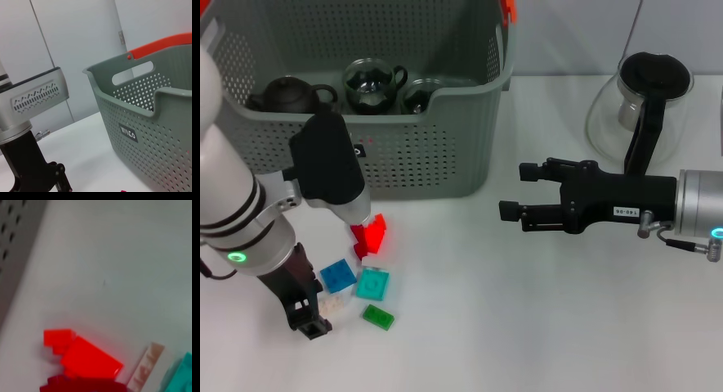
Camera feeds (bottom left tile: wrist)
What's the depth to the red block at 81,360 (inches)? Looks like 7.5 in.
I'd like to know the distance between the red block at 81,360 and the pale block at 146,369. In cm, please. Around 3.7 cm, point to point.
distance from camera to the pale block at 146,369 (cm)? The camera is 19.6 cm from the pale block at 146,369.
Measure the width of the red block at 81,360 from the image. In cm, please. I'd put it at 1.9 cm.
